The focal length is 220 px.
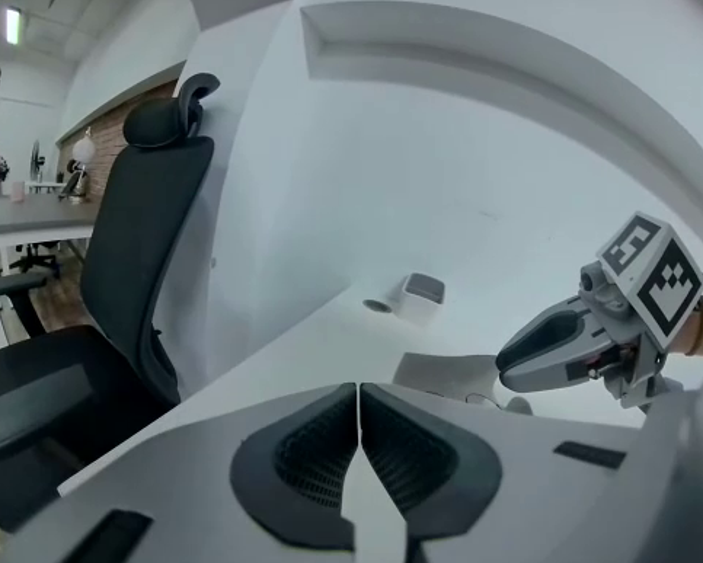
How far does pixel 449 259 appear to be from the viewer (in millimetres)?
513

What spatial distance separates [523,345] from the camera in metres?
0.182

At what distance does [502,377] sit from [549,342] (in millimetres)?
66

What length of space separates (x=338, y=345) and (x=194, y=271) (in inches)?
17.64

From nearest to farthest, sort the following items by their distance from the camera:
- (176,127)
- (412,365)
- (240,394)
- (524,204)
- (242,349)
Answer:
(240,394) < (412,365) < (176,127) < (524,204) < (242,349)

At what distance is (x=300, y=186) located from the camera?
1.925ft

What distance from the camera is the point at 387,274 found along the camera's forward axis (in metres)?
0.564

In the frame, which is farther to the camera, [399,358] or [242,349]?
[242,349]

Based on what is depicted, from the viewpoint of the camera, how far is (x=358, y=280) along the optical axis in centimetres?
59.0

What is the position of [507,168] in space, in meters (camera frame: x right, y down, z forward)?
(0.376, -0.276, 0.427)

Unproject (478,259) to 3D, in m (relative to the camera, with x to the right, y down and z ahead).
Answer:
(0.311, -0.053, 0.491)

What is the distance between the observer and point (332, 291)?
618mm

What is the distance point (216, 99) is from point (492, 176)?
28.02 inches

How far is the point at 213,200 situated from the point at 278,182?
0.697 feet

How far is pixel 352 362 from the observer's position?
0.270m

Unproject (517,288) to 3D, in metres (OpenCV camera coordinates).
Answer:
(0.419, 0.020, 0.474)

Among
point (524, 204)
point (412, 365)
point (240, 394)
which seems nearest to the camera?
point (240, 394)

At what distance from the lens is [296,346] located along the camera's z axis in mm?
270

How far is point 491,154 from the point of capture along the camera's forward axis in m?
0.433

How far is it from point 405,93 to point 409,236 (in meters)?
0.384

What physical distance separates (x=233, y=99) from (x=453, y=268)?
2.210ft

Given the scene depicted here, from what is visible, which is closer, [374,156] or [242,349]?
[374,156]

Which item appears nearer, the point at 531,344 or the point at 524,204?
the point at 531,344
